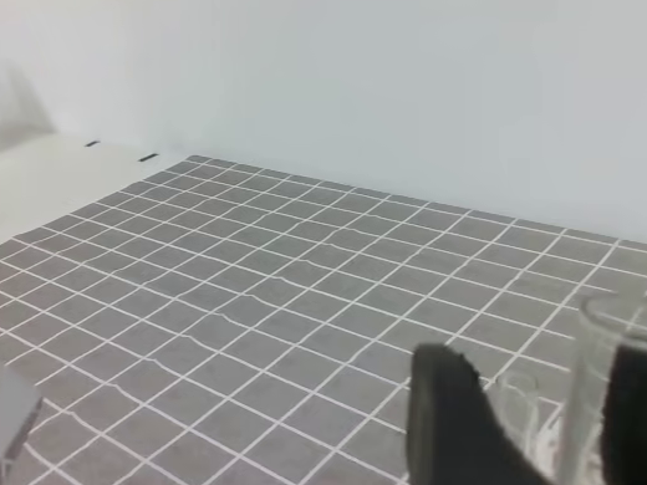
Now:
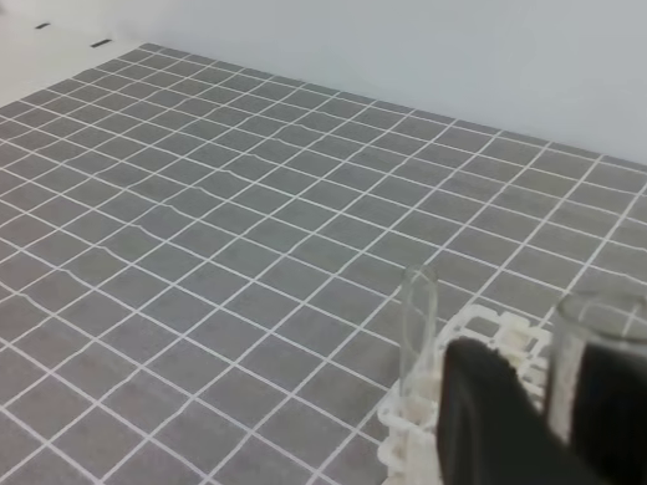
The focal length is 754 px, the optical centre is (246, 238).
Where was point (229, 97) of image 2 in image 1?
[278, 204]
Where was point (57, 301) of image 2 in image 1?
[106, 419]
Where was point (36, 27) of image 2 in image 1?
[86, 145]
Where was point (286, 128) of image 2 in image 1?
[338, 233]
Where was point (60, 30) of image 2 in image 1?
[108, 146]
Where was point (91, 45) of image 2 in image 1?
[139, 159]
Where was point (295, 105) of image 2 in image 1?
[346, 209]
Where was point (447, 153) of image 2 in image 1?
[511, 253]
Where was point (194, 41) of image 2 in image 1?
[241, 151]
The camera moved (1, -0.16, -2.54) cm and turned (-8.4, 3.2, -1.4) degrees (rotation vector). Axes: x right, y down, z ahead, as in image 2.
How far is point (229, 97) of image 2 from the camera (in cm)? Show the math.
Same point in image 1: (278, 204)
Lens distortion: small
Corrected for the turn = (278, 204) rotated by (8.4, -3.2, 1.4) degrees = (238, 92)
Parallax in x = 238 − 229 = 9 px, too small to triangulate
Depth by eye ≈ 85.7 cm
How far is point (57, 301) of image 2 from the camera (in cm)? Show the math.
Same point in image 1: (106, 419)
Lens distortion: small
Corrected for the turn = (106, 419) rotated by (8.4, -3.2, 1.4) degrees = (63, 303)
Parallax in x = 63 − 57 = 6 px, too small to triangulate
Depth by eye ≈ 56.2 cm
